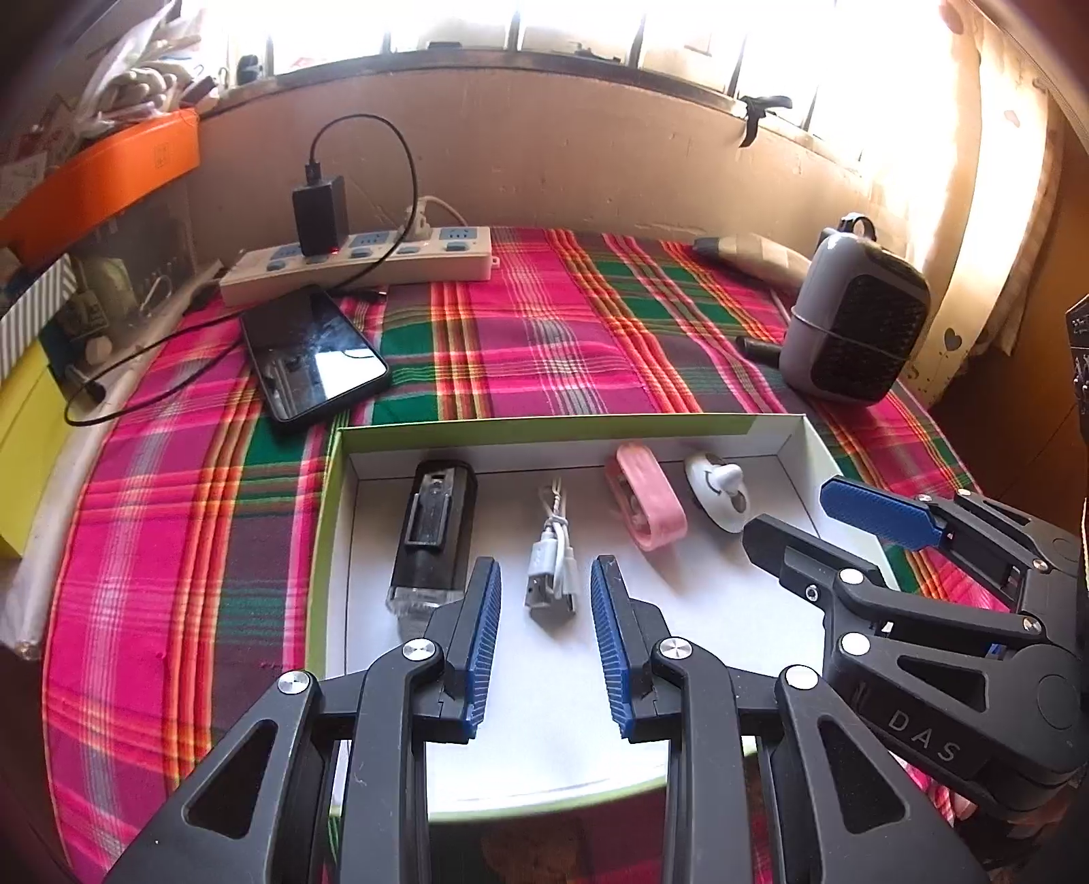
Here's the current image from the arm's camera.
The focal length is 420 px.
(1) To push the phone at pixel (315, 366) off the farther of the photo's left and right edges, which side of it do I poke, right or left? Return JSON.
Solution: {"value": "left"}
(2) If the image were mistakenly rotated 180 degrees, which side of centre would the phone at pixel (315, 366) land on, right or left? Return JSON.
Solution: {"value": "right"}
